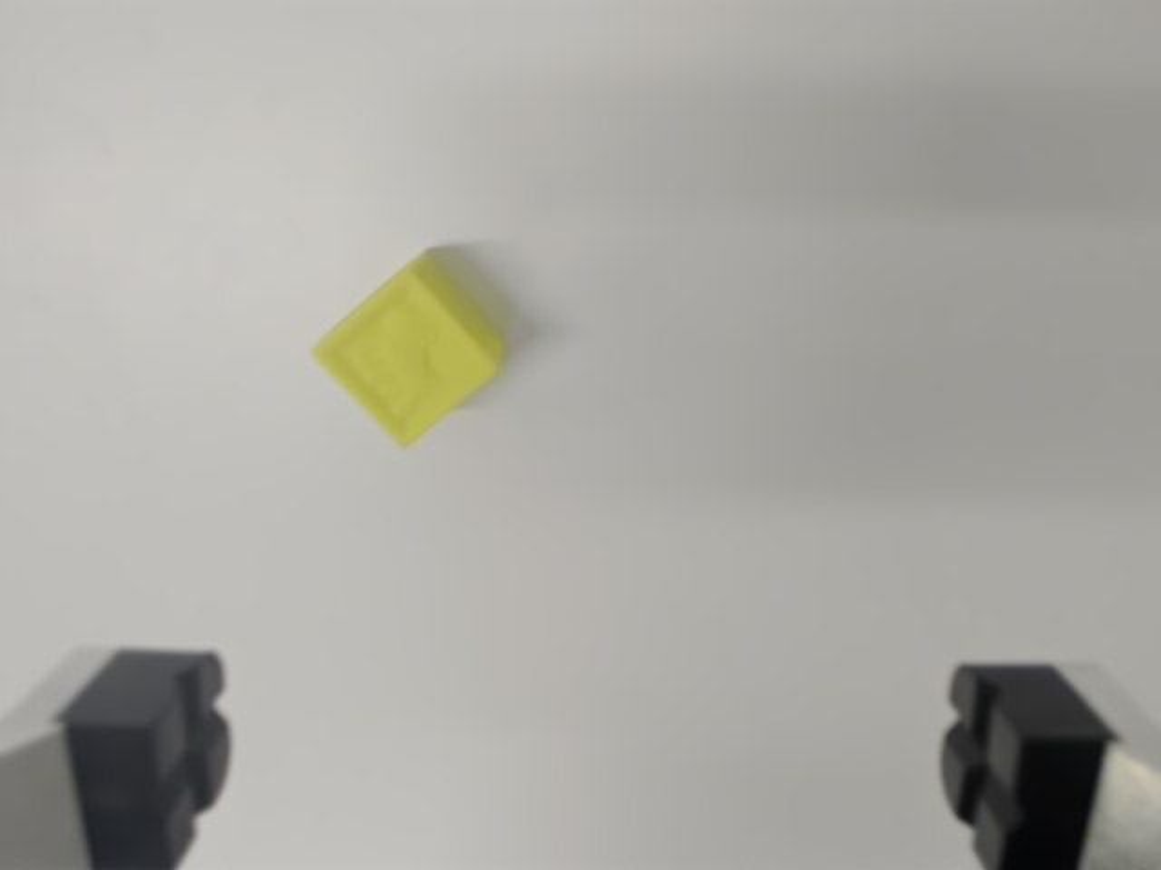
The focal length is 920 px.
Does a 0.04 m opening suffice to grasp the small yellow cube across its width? nope
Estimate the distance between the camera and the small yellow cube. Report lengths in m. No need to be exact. 0.37
